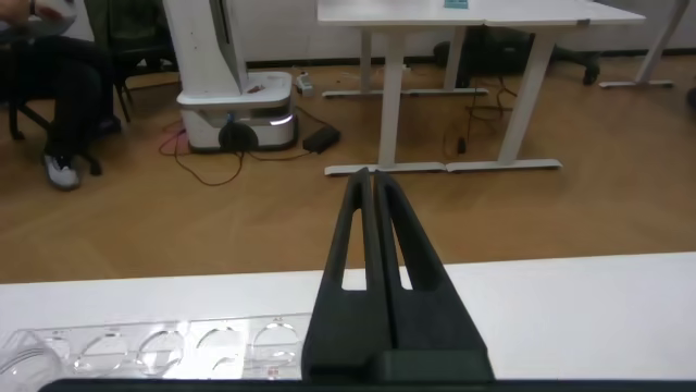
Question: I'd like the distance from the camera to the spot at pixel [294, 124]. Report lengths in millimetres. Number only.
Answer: 1963

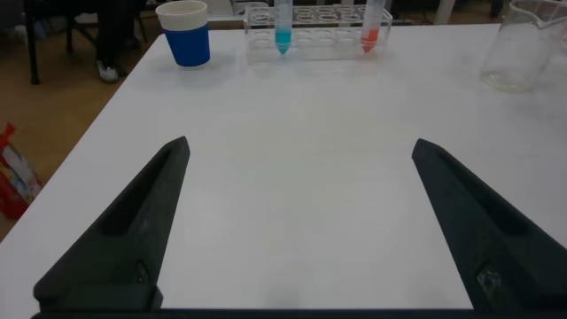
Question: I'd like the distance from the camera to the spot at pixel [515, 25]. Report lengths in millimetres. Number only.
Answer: 376

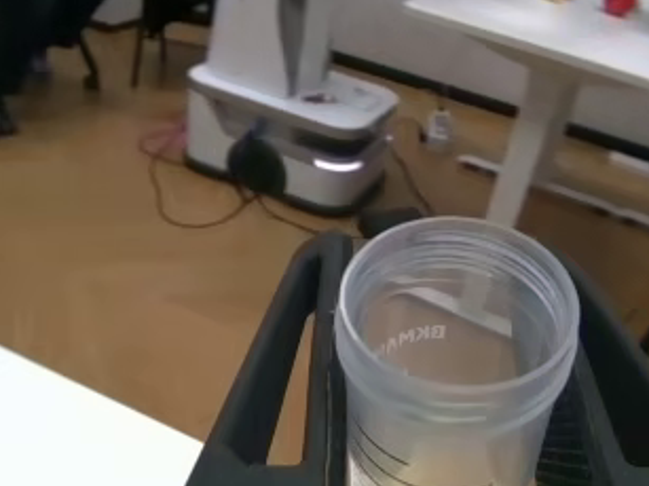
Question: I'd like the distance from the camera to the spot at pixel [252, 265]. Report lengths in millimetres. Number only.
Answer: 1788

